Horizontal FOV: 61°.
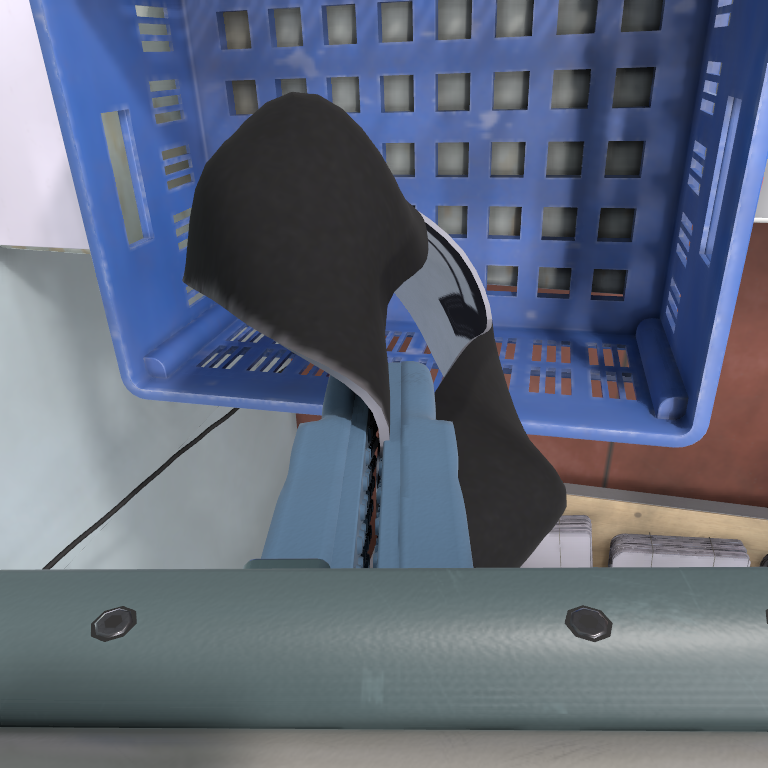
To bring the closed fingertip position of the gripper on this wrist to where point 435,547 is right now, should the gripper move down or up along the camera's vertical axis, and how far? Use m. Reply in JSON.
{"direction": "down", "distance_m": 0.021}

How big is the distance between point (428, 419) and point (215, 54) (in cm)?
48.7

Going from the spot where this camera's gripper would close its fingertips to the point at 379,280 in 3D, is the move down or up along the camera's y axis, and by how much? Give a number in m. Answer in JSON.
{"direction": "up", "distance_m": 0.027}

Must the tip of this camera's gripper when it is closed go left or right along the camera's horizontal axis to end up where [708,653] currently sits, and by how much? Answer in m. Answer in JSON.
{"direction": "right", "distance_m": 0.033}

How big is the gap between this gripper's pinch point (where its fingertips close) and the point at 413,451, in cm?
4.4

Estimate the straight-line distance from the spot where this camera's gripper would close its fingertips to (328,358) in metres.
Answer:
0.039

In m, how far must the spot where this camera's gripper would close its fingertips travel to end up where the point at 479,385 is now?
0.054

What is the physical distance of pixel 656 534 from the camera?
140.0 cm

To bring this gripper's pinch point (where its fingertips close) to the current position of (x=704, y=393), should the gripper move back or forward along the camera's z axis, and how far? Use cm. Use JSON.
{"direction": "forward", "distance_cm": 21.8}

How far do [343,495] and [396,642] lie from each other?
46 mm

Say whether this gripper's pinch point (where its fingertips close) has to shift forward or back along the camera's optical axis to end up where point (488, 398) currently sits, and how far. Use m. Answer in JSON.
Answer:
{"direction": "forward", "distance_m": 0.041}

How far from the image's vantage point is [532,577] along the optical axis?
0.244 feet

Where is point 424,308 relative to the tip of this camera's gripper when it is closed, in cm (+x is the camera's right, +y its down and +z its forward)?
(2.5, -4.8, 22.3)

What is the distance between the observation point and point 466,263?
0.255m

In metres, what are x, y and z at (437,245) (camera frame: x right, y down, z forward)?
(0.023, -0.058, 0.274)

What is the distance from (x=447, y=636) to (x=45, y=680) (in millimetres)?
40

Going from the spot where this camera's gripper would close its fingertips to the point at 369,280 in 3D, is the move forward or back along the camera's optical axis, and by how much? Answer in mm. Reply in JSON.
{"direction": "back", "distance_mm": 19}

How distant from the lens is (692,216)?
0.432 m

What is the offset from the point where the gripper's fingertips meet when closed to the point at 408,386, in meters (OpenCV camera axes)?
(0.006, -0.003, -0.019)

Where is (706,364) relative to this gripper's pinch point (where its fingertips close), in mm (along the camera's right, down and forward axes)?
(185, -14, 210)
